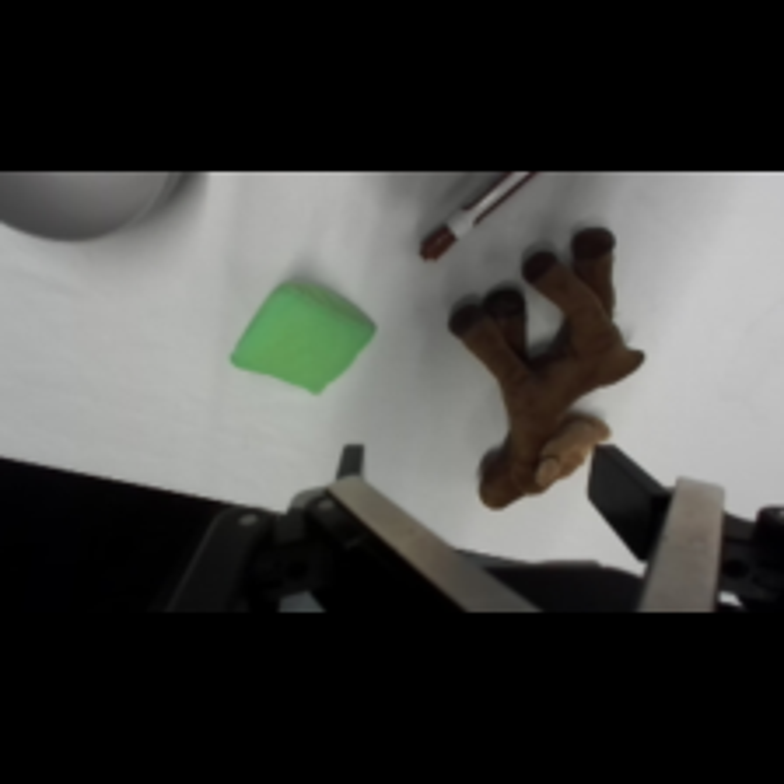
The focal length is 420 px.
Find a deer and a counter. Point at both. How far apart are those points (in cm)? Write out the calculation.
Deer: at (547, 376), depth: about 33.8 cm
Counter: at (141, 351), depth: about 38.0 cm
Gap in the image plane: about 35.0 cm
Depth gap = 38.0 - 33.8 = 4.2 cm
Straight-line distance = sqrt(gap in the image plane^2 + depth gap^2) = sqrt(35.0^2 + 4.2^2) = 35.3 cm
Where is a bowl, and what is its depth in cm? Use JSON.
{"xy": [89, 201], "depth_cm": 32.0}
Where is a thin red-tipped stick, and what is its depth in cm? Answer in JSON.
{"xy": [474, 215], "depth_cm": 31.8}
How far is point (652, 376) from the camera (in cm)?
38.2
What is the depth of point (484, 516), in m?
0.44
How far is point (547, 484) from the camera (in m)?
0.35
